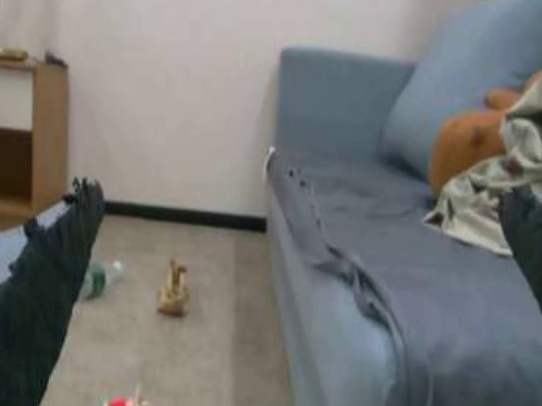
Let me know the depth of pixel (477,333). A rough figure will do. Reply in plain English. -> Pixel (477,333) lies at roughly 0.5 meters from the camera.
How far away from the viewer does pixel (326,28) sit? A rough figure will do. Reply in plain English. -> From the lens, pixel (326,28) is about 1.9 meters away.
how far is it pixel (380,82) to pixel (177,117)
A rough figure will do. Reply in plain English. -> The distance from pixel (380,82) to pixel (177,117) is 0.8 meters.
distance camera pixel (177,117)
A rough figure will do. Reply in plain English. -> Looking through the camera, pixel (177,117) is about 1.9 meters away.
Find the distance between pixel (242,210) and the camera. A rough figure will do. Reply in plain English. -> Seen from the camera, pixel (242,210) lies at a depth of 2.0 meters.
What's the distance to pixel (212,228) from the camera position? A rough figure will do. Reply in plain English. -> The distance from the camera to pixel (212,228) is 2.0 meters.
